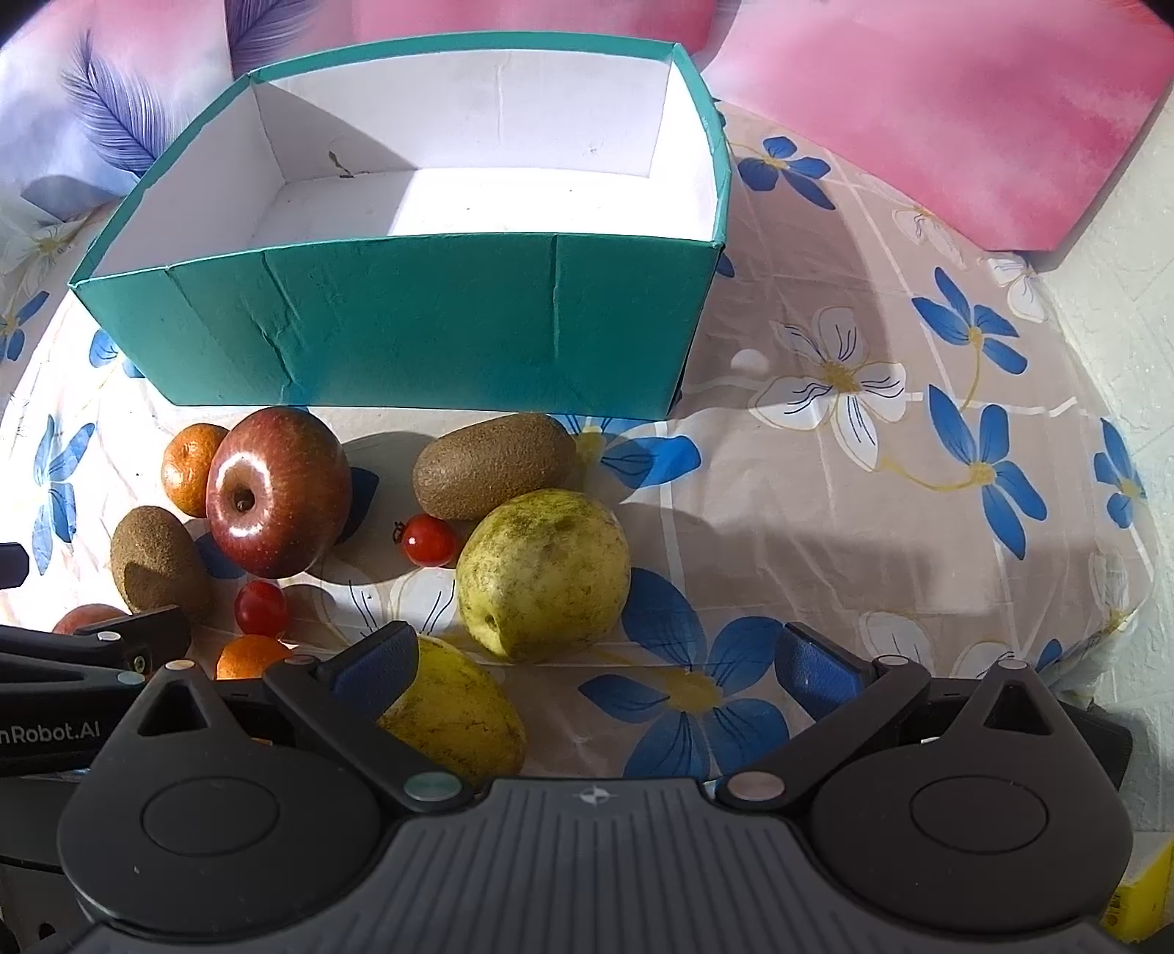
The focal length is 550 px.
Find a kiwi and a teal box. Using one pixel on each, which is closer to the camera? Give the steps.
Kiwi: pixel (475, 468), depth: about 19.8 cm
Teal box: pixel (458, 220), depth: about 29.9 cm
Comparison: 19.8 < 29.9
Answer: kiwi
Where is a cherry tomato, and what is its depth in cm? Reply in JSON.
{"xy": [258, 607], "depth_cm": 19.0}
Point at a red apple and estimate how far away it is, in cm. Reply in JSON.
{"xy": [279, 478], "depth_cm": 17.7}
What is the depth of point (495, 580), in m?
0.17
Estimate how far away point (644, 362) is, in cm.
21.1
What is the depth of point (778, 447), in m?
0.25
